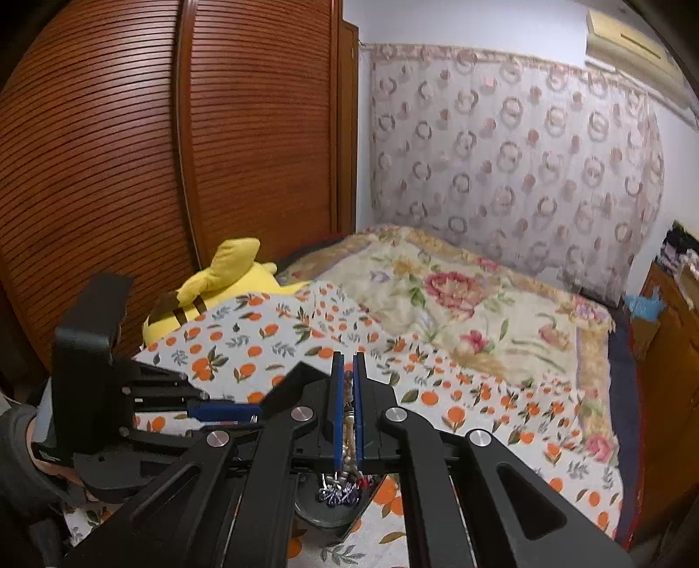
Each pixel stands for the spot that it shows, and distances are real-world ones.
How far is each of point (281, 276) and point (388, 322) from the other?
42.5cm

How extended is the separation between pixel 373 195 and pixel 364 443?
2.298 meters

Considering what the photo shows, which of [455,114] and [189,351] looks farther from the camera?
[455,114]

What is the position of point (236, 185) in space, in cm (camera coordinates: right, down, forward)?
(-38.3, -37.6, 81.6)

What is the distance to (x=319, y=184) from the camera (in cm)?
114.9

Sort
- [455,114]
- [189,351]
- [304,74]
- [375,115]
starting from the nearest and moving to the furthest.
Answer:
1. [189,351]
2. [304,74]
3. [455,114]
4. [375,115]

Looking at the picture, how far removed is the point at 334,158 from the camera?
1.142 meters

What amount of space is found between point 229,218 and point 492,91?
1795 mm

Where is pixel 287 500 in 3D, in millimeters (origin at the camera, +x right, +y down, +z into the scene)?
(-14, 49, 49)

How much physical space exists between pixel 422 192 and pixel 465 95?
0.847 meters

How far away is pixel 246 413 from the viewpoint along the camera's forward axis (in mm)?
184

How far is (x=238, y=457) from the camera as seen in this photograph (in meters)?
0.064

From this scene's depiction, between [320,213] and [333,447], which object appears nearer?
[333,447]

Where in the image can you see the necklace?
(348, 391)

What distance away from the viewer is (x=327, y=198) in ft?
4.029

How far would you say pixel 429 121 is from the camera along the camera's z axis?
1.594 meters

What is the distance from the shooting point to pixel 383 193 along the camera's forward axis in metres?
2.115

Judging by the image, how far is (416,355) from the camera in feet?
2.256
